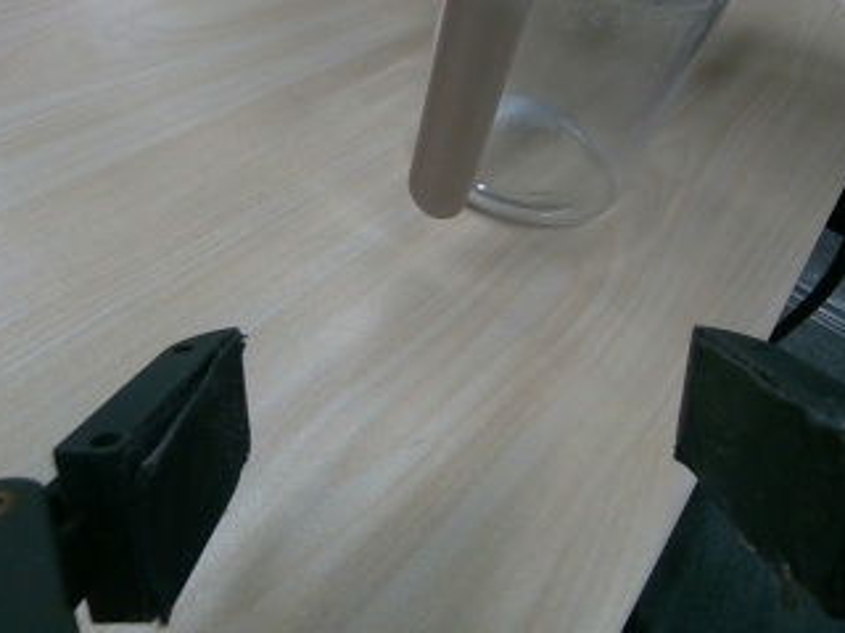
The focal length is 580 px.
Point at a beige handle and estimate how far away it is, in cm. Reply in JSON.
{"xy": [471, 48], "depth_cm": 12.3}
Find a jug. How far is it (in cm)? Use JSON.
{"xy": [558, 72], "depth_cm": 15.0}
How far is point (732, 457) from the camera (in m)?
0.081
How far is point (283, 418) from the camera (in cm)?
13.6
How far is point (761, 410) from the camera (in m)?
0.075
